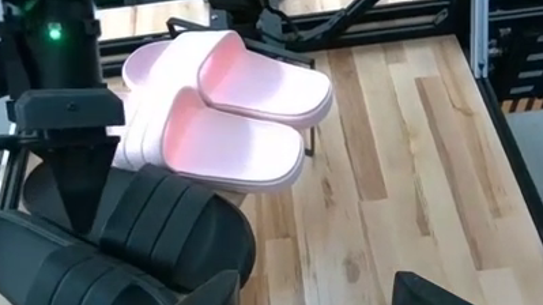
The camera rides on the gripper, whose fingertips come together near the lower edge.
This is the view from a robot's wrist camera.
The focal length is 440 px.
Before grasping the pale pink slide seen at x=261, y=89, should you move the gripper right? Nope
The black slide seen at x=168, y=228: nearer than 20 centimetres to the end effector's fingertips? Nope
Does the TCP fall short of the pale pink slide seen at x=261, y=89 after 30 centimetres along its heading? Yep
